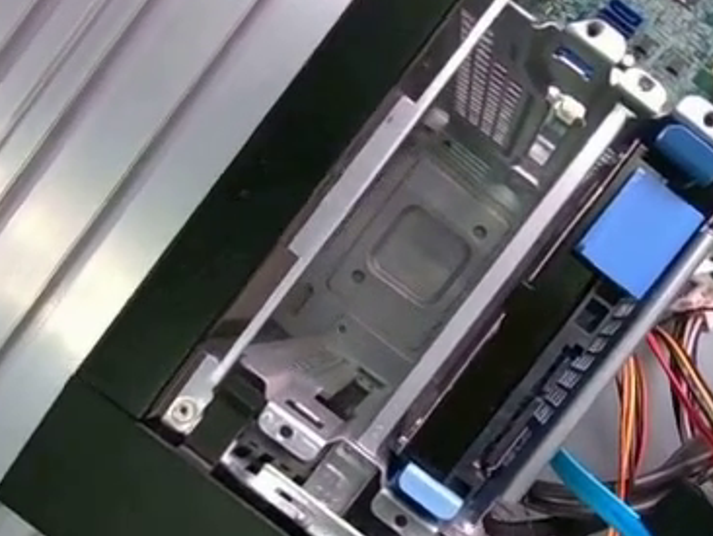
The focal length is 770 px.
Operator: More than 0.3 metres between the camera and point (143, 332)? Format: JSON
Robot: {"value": false}
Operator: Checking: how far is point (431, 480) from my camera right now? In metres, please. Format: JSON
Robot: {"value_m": 0.185}
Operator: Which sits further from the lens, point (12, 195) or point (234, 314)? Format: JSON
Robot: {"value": "point (12, 195)"}
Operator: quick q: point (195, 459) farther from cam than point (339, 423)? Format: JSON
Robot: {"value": false}
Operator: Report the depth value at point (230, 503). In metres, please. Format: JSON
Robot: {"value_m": 0.178}
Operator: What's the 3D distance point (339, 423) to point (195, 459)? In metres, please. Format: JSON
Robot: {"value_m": 0.050}
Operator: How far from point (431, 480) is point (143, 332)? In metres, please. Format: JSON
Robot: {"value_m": 0.076}
